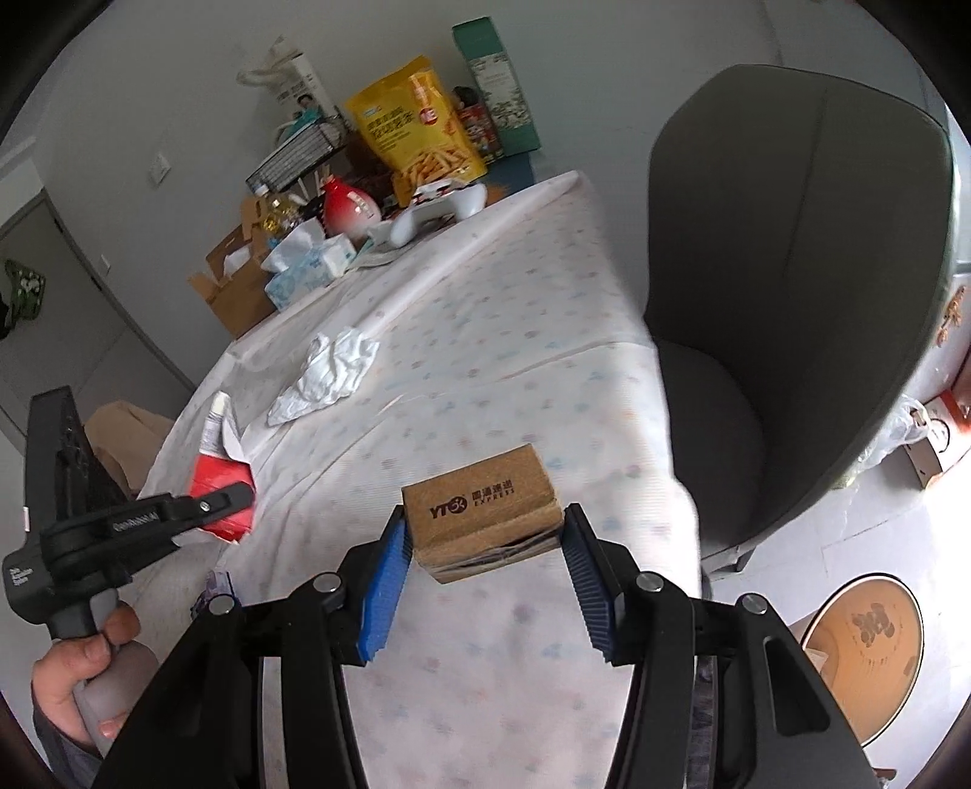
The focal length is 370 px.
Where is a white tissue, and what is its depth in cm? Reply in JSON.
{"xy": [332, 374], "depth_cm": 27.9}
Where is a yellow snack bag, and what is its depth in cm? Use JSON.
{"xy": [406, 119], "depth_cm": 51.6}
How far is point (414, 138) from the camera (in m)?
0.54
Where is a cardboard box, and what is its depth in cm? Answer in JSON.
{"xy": [483, 516], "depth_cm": 10.1}
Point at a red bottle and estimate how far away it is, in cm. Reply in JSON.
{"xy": [352, 209], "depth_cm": 55.1}
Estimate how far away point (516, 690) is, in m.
0.12
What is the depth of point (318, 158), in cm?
63.7
